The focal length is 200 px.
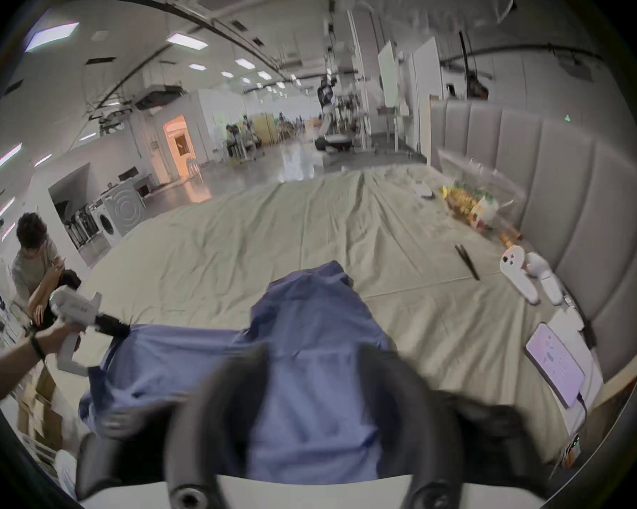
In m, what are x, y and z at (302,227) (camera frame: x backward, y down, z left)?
(-0.559, -0.076, 0.045)

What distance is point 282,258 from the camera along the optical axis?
0.464 m

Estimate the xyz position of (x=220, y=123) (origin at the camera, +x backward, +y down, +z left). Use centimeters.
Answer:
(-552.7, -458.8, 336.0)

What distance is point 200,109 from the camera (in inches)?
190.92

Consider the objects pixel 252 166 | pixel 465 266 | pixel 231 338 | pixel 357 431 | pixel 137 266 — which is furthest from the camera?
pixel 252 166

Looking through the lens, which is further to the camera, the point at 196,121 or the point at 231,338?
the point at 196,121

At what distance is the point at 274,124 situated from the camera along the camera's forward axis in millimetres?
5878

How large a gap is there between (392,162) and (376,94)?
3.118m

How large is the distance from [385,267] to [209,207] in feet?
2.808

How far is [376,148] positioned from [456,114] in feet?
11.239

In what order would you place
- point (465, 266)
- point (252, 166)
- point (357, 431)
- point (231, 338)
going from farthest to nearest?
point (252, 166), point (465, 266), point (231, 338), point (357, 431)

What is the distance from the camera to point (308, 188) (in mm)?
805

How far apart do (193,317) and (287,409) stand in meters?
0.273

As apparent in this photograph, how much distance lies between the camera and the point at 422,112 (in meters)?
2.275

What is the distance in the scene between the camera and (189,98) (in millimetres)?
4548

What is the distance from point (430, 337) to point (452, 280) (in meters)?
0.134

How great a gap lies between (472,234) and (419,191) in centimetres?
27.6

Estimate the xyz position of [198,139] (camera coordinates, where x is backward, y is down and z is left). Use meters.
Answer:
(-5.424, -3.997, 4.076)

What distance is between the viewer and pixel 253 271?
17.40 inches

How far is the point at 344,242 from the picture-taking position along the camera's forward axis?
1.561 feet

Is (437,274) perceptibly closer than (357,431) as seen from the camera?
No

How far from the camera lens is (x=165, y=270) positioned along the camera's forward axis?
513 mm

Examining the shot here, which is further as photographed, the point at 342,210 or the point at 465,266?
the point at 342,210
